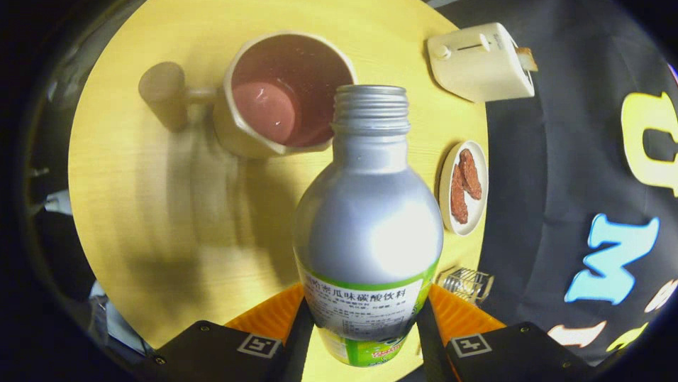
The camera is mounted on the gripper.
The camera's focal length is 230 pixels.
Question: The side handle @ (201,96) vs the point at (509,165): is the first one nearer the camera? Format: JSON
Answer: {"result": true}

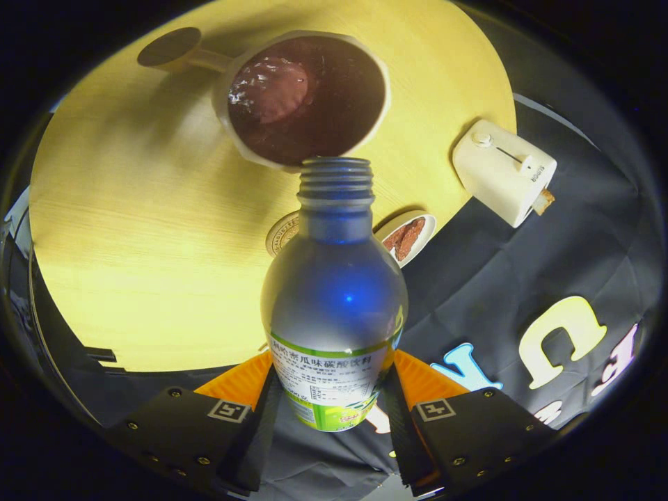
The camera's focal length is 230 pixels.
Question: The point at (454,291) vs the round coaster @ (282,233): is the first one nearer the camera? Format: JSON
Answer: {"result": false}

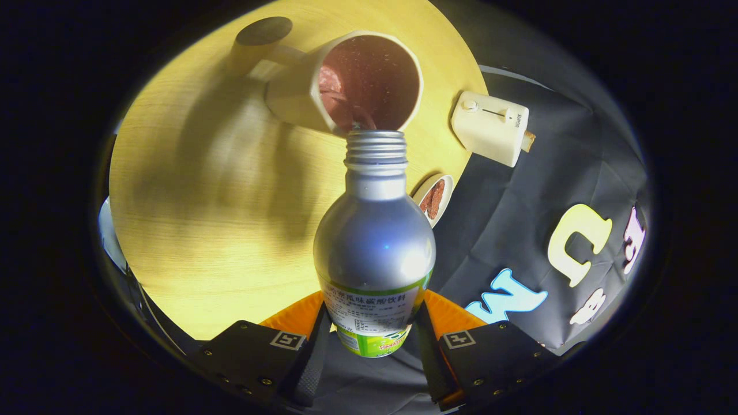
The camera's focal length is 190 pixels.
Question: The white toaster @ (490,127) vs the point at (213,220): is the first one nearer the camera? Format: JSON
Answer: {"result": false}

